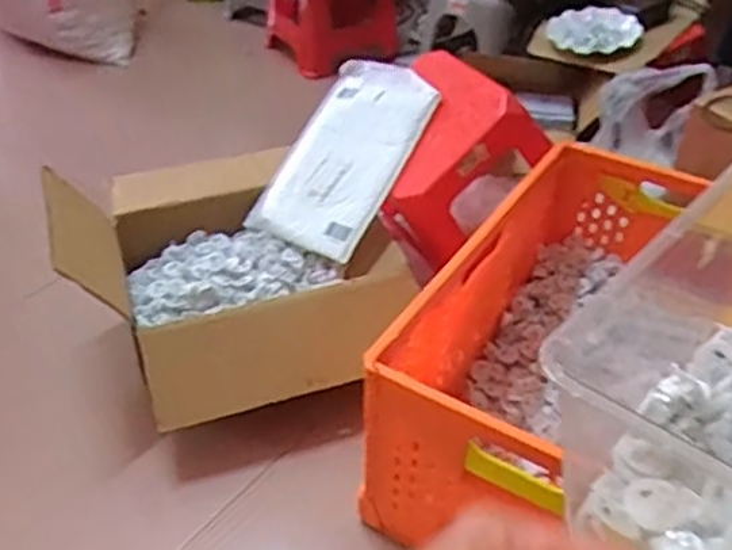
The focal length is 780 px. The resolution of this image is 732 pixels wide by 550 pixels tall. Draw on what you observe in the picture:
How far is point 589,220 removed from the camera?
4.198 ft

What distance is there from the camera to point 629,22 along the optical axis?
1.56 metres

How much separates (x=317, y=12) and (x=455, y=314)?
3.988ft

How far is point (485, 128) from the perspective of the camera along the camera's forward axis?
3.897 feet

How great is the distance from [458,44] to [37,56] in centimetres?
103.3

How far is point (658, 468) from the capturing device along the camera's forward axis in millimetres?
467

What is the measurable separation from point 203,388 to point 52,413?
598 mm

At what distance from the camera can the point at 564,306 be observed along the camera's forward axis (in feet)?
4.25

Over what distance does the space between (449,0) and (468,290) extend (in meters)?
0.91

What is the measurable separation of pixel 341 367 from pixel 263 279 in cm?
19.3

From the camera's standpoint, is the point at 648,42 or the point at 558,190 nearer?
the point at 558,190

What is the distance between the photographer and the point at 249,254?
1.25m

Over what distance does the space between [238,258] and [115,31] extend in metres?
1.11

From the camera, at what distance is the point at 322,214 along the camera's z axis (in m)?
1.24

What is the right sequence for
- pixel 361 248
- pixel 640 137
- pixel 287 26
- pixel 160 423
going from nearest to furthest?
pixel 160 423 < pixel 361 248 < pixel 640 137 < pixel 287 26

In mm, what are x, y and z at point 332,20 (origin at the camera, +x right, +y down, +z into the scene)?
(-87, -651, 2013)

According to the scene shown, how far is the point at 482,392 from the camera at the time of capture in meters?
1.18

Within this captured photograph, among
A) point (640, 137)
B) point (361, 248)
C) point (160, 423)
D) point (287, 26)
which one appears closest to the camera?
point (160, 423)

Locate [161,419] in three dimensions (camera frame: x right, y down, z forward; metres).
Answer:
(-0.280, 0.198, 1.075)

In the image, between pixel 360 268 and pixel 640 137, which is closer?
pixel 360 268

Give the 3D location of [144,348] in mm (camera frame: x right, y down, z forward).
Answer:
(-314, 104, 1109)

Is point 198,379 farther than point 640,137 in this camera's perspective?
No

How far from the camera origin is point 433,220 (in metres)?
1.24
